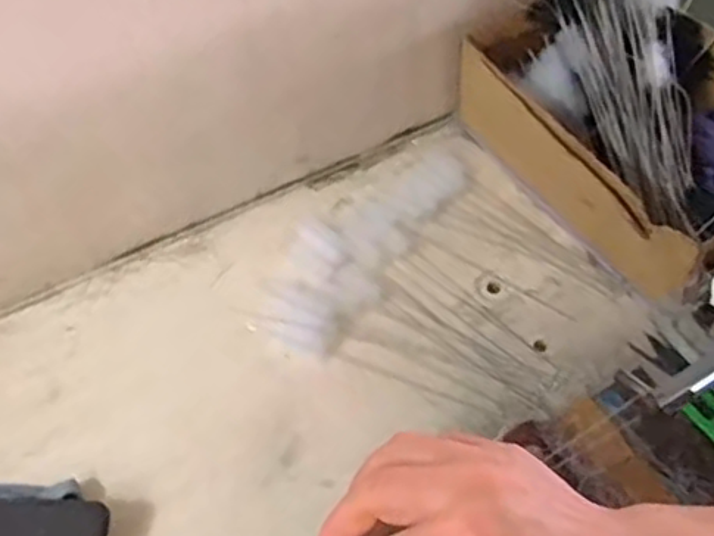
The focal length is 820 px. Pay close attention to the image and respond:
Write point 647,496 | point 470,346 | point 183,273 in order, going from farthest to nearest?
point 183,273, point 470,346, point 647,496

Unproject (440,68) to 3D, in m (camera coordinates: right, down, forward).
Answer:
(0.076, -0.177, 0.717)

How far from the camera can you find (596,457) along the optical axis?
19.12 inches

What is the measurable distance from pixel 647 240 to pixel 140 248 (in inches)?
15.55

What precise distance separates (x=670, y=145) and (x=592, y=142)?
0.062m

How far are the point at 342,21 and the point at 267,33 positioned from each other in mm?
64

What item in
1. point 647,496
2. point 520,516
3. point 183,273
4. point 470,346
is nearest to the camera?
point 520,516

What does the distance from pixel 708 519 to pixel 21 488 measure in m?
0.429

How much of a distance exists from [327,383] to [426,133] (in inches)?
10.75

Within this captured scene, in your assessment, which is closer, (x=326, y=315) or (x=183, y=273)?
(x=326, y=315)

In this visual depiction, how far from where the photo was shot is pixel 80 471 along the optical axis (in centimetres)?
56.6

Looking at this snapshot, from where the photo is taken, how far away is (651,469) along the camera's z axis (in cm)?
48.5

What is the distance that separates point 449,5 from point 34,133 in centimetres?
33.5

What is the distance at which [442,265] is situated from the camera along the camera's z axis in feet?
2.143

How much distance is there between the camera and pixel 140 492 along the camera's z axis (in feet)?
1.827

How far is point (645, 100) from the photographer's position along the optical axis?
2.098 feet

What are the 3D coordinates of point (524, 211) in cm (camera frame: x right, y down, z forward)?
(14.3, -4.8, 68.2)

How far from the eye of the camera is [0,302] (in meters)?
0.644

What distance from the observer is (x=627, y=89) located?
0.641m

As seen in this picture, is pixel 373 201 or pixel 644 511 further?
pixel 373 201

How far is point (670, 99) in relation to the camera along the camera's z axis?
2.089 ft

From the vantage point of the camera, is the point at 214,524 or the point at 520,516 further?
the point at 214,524

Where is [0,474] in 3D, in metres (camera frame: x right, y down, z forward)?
(-0.234, 0.137, 0.567)
